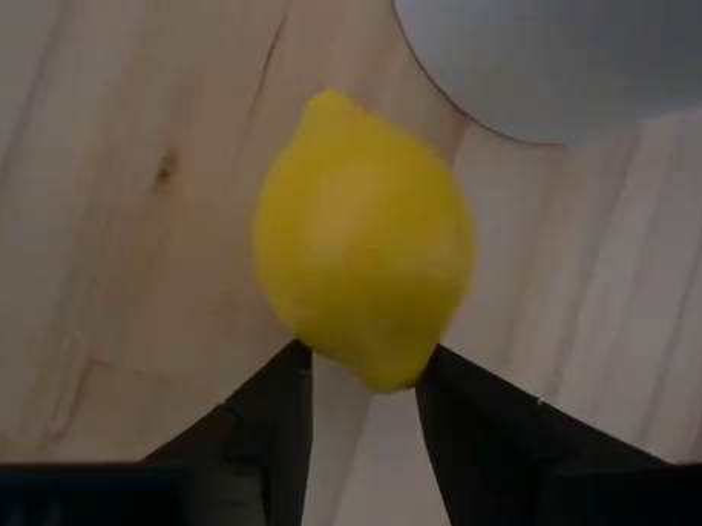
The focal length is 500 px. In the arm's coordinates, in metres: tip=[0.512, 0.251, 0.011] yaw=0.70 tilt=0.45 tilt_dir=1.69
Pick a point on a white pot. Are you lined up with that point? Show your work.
White pot: at (557, 68)
Spot straight below the gripper: (366, 367)
Offset right in the picture ≈ 0.036 m
Offset up in the picture ≈ 0.063 m
Picture right, in the arm's axes = (cos(yaw), sin(yaw)) = (cos(0.70), sin(0.70)) = (0.765, 0.644)
Picture up, in the arm's axes = (-sin(yaw), cos(yaw)) = (-0.644, 0.765)
Move = offset right × picture right + offset up × picture up = 0.036 × (0.765, 0.644) + 0.063 × (-0.644, 0.765) = (-0.013, 0.071) m
Target = tip + move = (0.512, 0.251) + (-0.013, 0.071) = (0.499, 0.322) m
Length of the move = √((-0.013)² + 0.071²) = 0.072 m
Lined up (within 0.02 m)? 0.072 ≥ 0.02, so no
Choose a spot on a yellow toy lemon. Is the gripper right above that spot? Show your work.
Yellow toy lemon: at (364, 230)
Spot straight below the gripper: (366, 367)
Offset right in the picture ≈ -0.007 m
Offset up in the picture ≈ 0.028 m
Picture right, in the arm's axes = (cos(yaw), sin(yaw)) = (cos(0.70), sin(0.70)) = (0.765, 0.644)
Picture up, in the arm's axes = (-sin(yaw), cos(yaw)) = (-0.644, 0.765)
Move = offset right × picture right + offset up × picture up = -0.007 × (0.765, 0.644) + 0.028 × (-0.644, 0.765) = (-0.023, 0.017) m
Target = tip + move = (0.512, 0.251) + (-0.023, 0.017) = (0.489, 0.268) m
Length of the move = √((-0.023)² + 0.017²) = 0.029 m
Lined up (within 0.02 m)? 0.029 ≥ 0.02, so no
